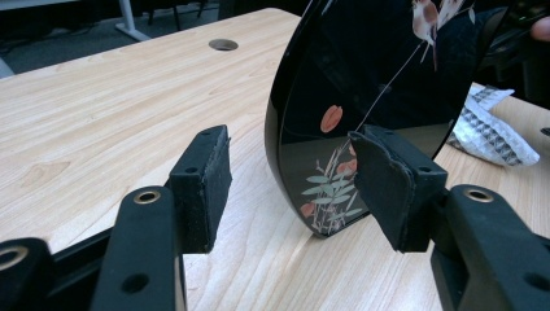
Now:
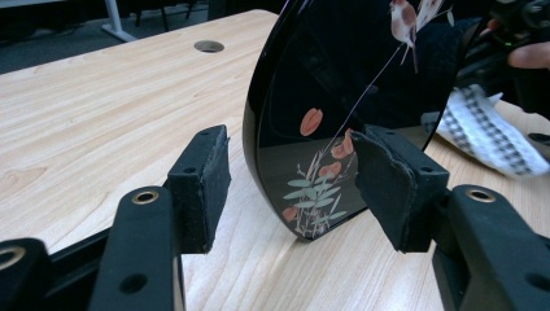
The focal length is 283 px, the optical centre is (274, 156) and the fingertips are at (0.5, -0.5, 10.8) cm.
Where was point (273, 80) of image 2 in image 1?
[295, 79]
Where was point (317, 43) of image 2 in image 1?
[330, 42]
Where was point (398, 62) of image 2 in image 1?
[418, 61]
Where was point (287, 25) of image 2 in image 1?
[310, 25]
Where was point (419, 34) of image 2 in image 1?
[440, 31]
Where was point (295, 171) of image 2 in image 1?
[314, 167]
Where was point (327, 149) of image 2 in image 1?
[345, 146]
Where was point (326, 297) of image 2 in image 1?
[341, 292]
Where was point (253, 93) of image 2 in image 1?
[276, 91]
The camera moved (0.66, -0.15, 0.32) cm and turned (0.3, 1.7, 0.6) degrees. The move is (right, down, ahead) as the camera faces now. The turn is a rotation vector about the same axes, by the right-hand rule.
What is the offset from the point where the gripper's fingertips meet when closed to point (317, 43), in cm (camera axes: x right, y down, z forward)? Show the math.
In image 1: (330, 42)
Lens distortion: small
Corrected for the turn = (330, 42) rotated by (-0.3, -1.7, -0.6) degrees = (320, 44)
Disparity in x = 320 - 317 = 3 px, too small to triangulate
Estimated depth ≈ 13.2 cm
Right of the camera = (x - centre x) · depth / focal length = (317 - 274) · 13.2 / 283 = 2.0 cm
Down from the camera = (y - centre y) · depth / focal length = (43 - 156) · 13.2 / 283 = -5.3 cm
Offset = (right, down, depth) - fingertips = (2.0, -5.3, 13.2) - (0.5, -0.5, 10.8) = (1.5, -4.8, 2.4) cm
Between the fingers? no
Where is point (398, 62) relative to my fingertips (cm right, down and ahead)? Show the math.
In image 1: (418, 61)
Lens distortion: small
Corrected for the turn = (418, 61) rotated by (-0.3, -1.7, -0.6) degrees = (406, 63)
Disparity in x = 406 - 398 = 8 px, too small to triangulate
Estimated depth ≈ 17.3 cm
Right of the camera = (x - centre x) · depth / focal length = (398 - 274) · 17.3 / 283 = 7.6 cm
Down from the camera = (y - centre y) · depth / focal length = (62 - 156) · 17.3 / 283 = -5.7 cm
Offset = (right, down, depth) - fingertips = (7.6, -5.7, 17.3) - (0.5, -0.5, 10.8) = (7.1, -5.2, 6.5) cm
Between the fingers? no
